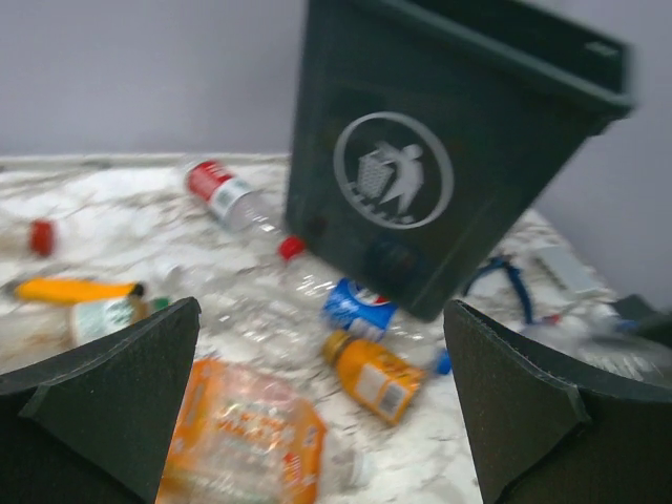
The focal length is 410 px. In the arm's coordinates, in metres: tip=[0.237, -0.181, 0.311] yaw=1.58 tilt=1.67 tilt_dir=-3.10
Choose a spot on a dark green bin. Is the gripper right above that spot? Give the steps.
Dark green bin: at (442, 112)
Where the gripper would land: below the image
Error right in the image ≈ 0.106 m
Error up in the image ≈ 0.259 m
Image right, in the arm's axes = (cos(yaw), sin(yaw)) = (cos(1.58), sin(1.58)) = (-0.009, 1.000)
Image up, in the arm's axes = (-sin(yaw), cos(yaw)) = (-1.000, -0.009)
Move = error right × image right + error up × image up = 0.106 × (-0.009, 1.000) + 0.259 × (-1.000, -0.009) = (-0.260, 0.104) m
New position = tip + move = (0.237, -0.181) + (-0.260, 0.104) = (-0.023, -0.077) m
Distance to move = √((-0.260)² + 0.104²) = 0.280 m
Lined up (within 0.02 m)? 0.280 ≥ 0.02, so no
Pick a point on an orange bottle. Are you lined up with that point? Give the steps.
Orange bottle: at (379, 378)
Where the gripper would land: below the image
Error right in the image ≈ 0.111 m
Error up in the image ≈ 0.122 m
Image right, in the arm's axes = (cos(yaw), sin(yaw)) = (cos(1.58), sin(1.58)) = (-0.009, 1.000)
Image up, in the arm's axes = (-sin(yaw), cos(yaw)) = (-1.000, -0.009)
Move = error right × image right + error up × image up = 0.111 × (-0.009, 1.000) + 0.122 × (-1.000, -0.009) = (-0.123, 0.110) m
New position = tip + move = (0.237, -0.181) + (-0.123, 0.110) = (0.114, -0.071) m
Distance to move = √((-0.123)² + 0.110²) = 0.165 m
Lined up (within 0.02 m)? 0.165 ≥ 0.02, so no
